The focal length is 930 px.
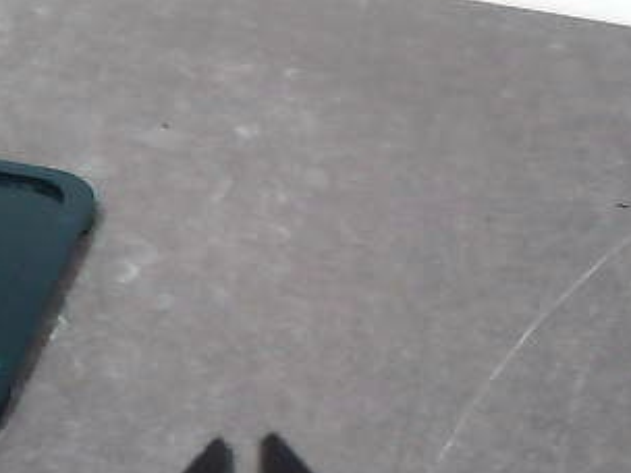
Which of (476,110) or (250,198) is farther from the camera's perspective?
(476,110)

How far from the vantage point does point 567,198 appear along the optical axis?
0.466 m

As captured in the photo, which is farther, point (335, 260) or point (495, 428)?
point (335, 260)

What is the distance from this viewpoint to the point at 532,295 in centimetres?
38.6

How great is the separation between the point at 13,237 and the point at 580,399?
214 millimetres

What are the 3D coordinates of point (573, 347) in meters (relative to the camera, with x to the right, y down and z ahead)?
(0.097, 0.042, 0.361)

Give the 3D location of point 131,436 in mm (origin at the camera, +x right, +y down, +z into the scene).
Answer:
(-55, 61, 279)

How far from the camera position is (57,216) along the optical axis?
1.190 feet

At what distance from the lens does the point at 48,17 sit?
1.778 feet

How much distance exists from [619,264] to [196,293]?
0.627 feet

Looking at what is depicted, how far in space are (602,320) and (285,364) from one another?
137mm

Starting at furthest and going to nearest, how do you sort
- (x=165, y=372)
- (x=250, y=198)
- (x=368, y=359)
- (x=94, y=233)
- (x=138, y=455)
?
(x=250, y=198) → (x=94, y=233) → (x=368, y=359) → (x=165, y=372) → (x=138, y=455)

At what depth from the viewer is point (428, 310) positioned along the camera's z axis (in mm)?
364

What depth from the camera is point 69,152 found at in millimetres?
416

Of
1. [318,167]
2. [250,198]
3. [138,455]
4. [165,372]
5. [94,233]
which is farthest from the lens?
[318,167]

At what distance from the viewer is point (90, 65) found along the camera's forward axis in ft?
1.635

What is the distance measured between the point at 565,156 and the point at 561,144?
0.047 ft

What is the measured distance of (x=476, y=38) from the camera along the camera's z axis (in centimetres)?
64.2

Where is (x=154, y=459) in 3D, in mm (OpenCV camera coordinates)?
(-47, 66, 273)

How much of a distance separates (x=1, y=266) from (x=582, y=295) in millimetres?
230

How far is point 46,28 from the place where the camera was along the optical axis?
0.529 m

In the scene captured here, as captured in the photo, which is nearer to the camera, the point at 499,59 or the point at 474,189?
the point at 474,189

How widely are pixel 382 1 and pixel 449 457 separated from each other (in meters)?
0.445
